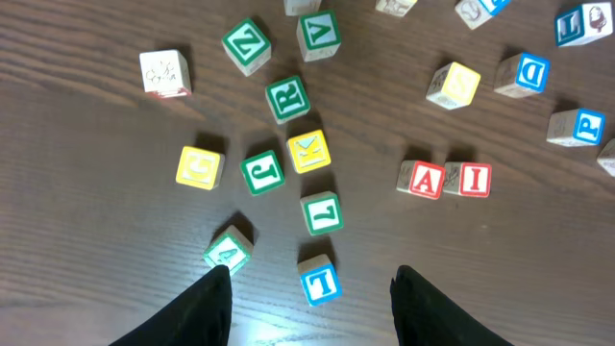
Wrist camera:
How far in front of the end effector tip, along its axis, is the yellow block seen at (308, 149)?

17.3 cm forward.

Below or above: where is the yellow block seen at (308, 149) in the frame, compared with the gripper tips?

The yellow block seen at (308, 149) appears above the gripper tips in the frame.

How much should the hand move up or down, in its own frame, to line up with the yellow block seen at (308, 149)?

It's 2.5 cm down.

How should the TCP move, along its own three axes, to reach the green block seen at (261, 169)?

It's 3.9 cm left, 3.8 cm down and 16.2 cm forward.

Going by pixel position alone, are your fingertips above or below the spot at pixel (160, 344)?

The fingertips appear above the spot at pixel (160, 344) in the image.

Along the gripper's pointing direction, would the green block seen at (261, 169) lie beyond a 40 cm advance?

Nope

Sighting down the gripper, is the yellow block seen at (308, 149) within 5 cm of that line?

Yep

